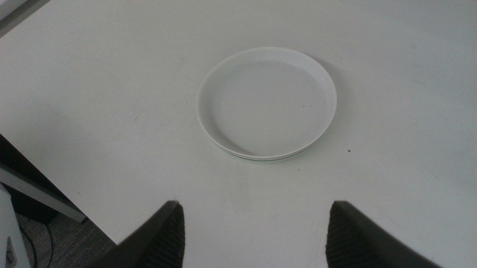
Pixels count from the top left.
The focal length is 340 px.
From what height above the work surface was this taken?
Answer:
around 39.5 centimetres
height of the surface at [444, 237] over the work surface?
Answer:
around 0.0 centimetres
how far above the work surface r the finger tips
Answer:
around 27.6 centimetres
